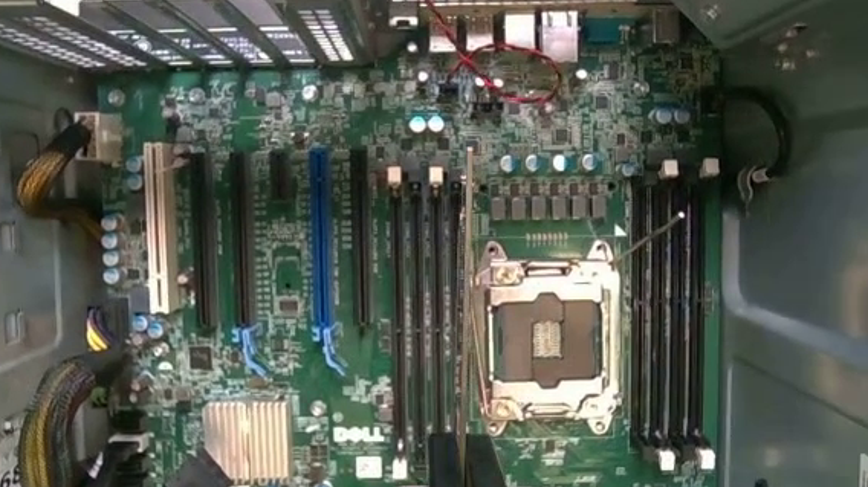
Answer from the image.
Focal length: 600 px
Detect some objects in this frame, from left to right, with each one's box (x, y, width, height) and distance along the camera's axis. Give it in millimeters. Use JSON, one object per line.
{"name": "black yellow cable bundle", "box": [17, 121, 85, 119], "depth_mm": 247}
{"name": "white expansion slot", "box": [144, 144, 38, 169], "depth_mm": 304}
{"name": "black memory slot", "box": [189, 153, 30, 177], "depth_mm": 314}
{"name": "black expansion slot", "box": [229, 153, 28, 175], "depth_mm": 310}
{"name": "blue expansion slot", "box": [309, 148, 36, 228], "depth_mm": 309}
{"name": "black memory slot", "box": [350, 148, 23, 182], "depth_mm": 309}
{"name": "black memory slot", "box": [390, 188, 16, 265], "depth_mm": 313}
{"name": "black memory slot", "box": [410, 182, 18, 279], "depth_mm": 318}
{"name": "black memory slot", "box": [429, 186, 19, 248], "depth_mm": 312}
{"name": "black memory slot", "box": [628, 183, 18, 263], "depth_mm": 316}
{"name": "black memory slot", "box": [649, 183, 20, 263], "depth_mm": 312}
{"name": "black memory slot", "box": [668, 182, 21, 261], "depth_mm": 314}
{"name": "black memory slot", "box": [688, 185, 18, 252], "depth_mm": 312}

